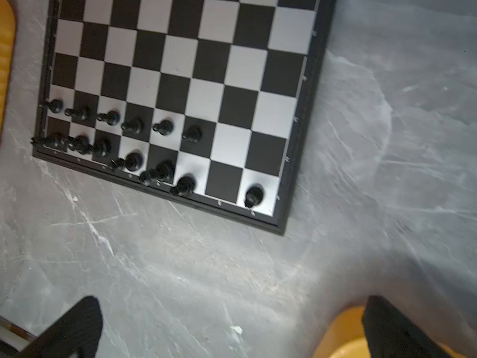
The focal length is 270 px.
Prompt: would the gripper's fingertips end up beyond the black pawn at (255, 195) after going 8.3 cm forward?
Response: No

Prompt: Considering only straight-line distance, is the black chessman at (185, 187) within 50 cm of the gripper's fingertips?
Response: Yes

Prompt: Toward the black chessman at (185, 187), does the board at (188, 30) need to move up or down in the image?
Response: Down

